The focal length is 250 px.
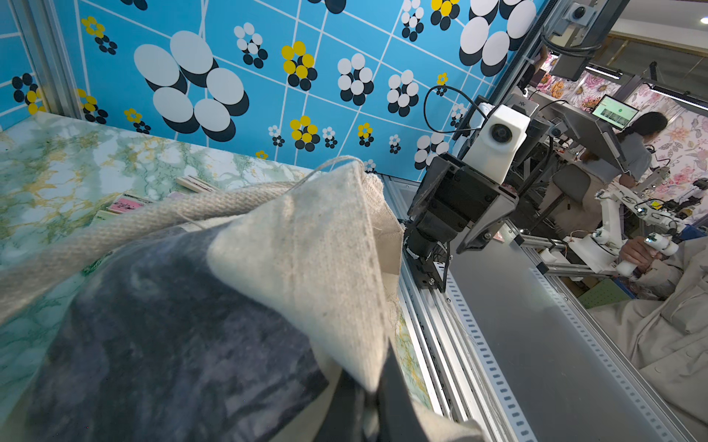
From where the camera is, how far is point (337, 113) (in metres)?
0.673

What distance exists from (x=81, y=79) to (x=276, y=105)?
15.07 inches

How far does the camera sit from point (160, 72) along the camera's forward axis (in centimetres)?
53.4

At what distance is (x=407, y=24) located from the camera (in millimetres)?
579

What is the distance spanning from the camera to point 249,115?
62.6cm

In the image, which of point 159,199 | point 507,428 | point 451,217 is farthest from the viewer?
point 159,199

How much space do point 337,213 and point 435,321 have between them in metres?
0.483

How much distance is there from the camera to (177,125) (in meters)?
0.602

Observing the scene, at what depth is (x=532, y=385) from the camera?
0.465 meters

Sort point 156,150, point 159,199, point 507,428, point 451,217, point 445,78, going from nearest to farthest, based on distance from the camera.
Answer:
point 451,217 → point 507,428 → point 159,199 → point 156,150 → point 445,78

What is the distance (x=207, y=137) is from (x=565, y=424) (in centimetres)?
94.5

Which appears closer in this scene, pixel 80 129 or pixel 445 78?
pixel 80 129

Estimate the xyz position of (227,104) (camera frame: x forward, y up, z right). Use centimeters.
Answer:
(60.0, 23.5, -33.3)

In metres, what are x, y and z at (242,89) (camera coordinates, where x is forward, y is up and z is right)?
(0.587, 0.265, -0.290)

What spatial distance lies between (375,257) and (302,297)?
0.023 m

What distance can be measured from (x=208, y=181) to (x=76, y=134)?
251mm

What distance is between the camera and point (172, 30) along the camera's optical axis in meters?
0.495

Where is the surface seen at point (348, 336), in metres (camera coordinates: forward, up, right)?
(0.067, -0.032, -0.004)

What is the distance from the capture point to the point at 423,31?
59.5 centimetres

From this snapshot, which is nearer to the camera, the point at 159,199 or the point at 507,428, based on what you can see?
the point at 507,428

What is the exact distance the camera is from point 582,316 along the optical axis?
686mm

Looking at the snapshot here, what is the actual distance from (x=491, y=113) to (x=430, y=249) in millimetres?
365

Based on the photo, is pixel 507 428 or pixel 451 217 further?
pixel 507 428
